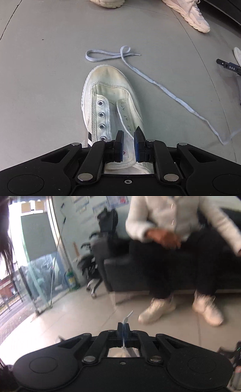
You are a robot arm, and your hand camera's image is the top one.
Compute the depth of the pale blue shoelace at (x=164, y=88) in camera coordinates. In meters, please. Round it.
It's 0.31 m away.
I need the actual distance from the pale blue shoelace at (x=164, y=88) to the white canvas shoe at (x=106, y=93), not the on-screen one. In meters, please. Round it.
Around 0.15 m, point to point.
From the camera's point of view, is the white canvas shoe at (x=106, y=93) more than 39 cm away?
nope
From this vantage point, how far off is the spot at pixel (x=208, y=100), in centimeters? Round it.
Maybe 35 cm.
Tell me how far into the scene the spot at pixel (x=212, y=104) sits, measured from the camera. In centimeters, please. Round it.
The depth is 35 cm.
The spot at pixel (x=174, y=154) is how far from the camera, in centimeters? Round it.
9 cm or so.
